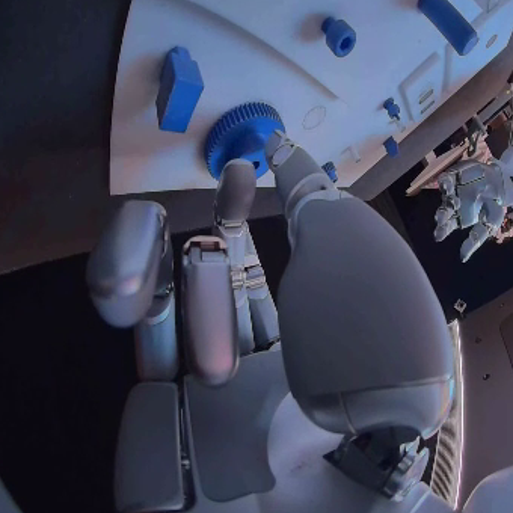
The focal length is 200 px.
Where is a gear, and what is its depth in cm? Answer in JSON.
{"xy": [240, 139], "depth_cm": 12.0}
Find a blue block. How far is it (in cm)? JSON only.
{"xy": [180, 88], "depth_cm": 6.1}
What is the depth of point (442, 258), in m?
2.24
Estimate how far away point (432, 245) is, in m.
2.29
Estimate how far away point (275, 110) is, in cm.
12.7
